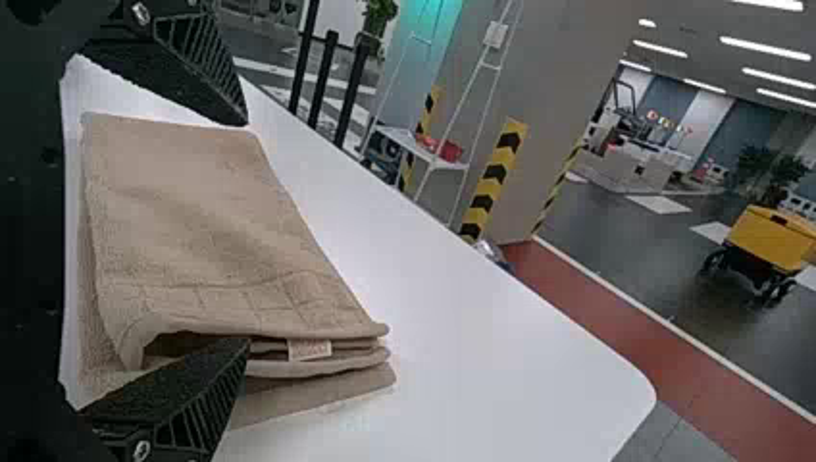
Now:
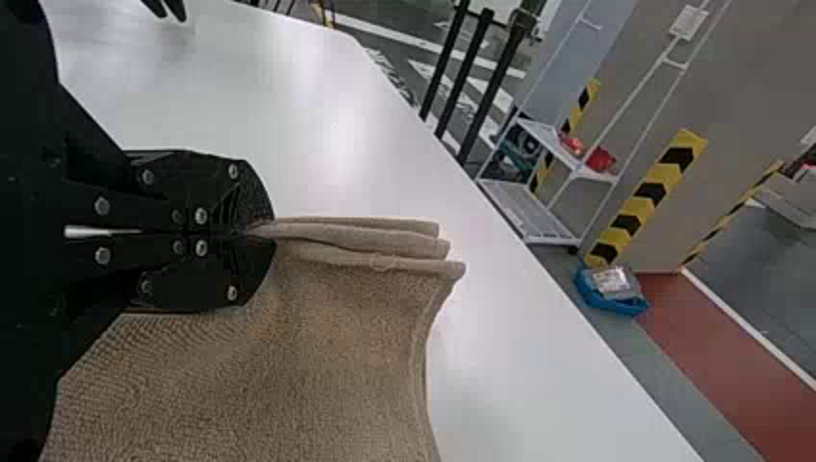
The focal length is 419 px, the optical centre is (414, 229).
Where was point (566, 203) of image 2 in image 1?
[430, 193]
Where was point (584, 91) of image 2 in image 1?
[428, 97]
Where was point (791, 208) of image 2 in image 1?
[605, 179]
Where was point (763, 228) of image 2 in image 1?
[588, 198]
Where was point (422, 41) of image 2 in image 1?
[272, 67]
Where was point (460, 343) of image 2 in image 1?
[347, 229]
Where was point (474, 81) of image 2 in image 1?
[330, 101]
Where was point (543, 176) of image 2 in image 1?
[407, 175]
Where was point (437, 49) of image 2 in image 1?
[289, 73]
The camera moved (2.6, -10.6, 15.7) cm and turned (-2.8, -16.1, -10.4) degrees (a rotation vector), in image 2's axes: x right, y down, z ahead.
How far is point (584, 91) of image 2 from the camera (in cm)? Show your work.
Same point in image 1: (428, 97)
Lens distortion: small
Corrected for the turn = (428, 97) rotated by (2.8, 16.1, 10.4) degrees = (579, 82)
Parallax in y = 82 − 91 = -9 px, too small to triangulate
Depth by eye ≈ 233.0 cm
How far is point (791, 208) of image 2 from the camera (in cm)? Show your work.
Same point in image 1: (605, 179)
Lens distortion: small
Corrected for the turn = (605, 179) rotated by (2.8, 16.1, 10.4) degrees = (784, 201)
Parallax in x = 784 − 791 = -7 px, too small to triangulate
Depth by eye ≈ 505.0 cm
